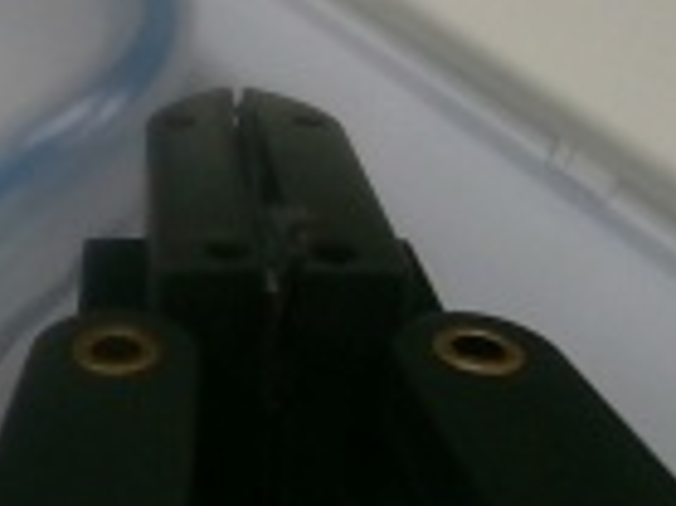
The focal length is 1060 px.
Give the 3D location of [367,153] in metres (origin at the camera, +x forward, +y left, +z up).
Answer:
(0.167, -0.004, 0.016)

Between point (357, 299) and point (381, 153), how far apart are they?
91 mm

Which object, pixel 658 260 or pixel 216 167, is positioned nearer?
pixel 216 167

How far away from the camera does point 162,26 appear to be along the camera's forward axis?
0.554ft

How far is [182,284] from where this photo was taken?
0.254 feet

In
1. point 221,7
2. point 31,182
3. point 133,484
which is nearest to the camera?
point 133,484

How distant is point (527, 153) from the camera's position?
16.9 cm

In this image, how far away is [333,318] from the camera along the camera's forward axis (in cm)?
7.8

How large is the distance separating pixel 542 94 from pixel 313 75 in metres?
0.04

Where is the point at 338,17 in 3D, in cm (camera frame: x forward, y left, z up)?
(17.4, 0.0, 3.9)

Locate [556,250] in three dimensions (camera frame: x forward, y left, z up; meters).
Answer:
(0.165, -0.031, 0.001)

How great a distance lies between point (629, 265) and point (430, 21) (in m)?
0.05

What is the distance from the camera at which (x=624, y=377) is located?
0.518 ft

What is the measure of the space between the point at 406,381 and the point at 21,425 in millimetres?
25

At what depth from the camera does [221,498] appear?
0.268 ft

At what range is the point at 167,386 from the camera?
6.9cm

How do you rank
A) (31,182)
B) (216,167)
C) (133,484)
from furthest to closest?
1. (31,182)
2. (216,167)
3. (133,484)

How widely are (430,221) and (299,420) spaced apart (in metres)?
0.09

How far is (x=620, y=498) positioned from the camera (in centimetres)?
6.4

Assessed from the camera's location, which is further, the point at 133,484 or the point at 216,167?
the point at 216,167

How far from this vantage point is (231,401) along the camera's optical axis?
80 millimetres

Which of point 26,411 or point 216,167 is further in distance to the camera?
point 216,167
